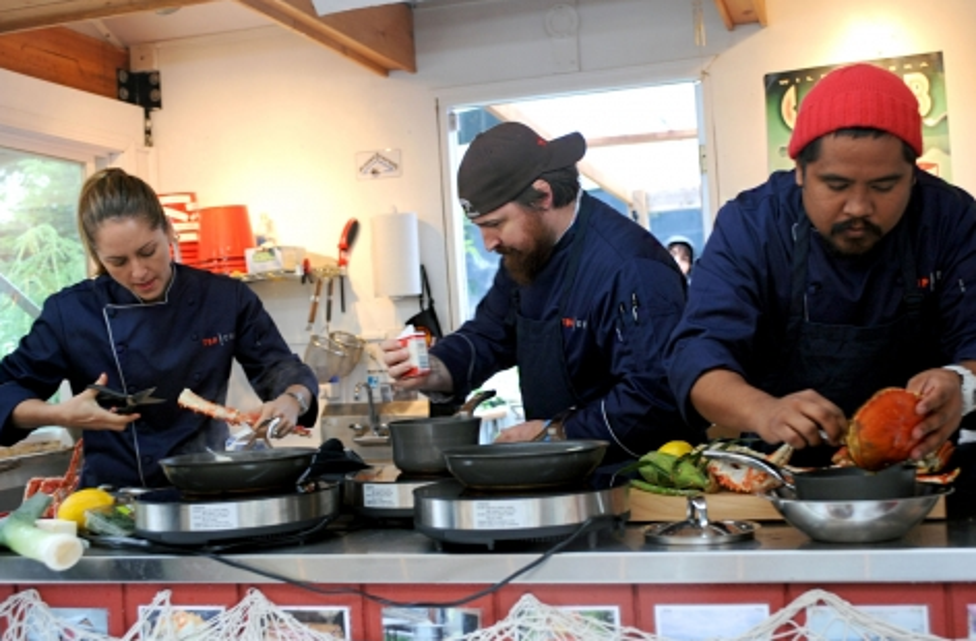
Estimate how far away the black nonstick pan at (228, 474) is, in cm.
194.4
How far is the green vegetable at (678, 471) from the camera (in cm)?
204.9
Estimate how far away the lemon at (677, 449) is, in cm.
218.8
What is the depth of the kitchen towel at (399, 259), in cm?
526.2
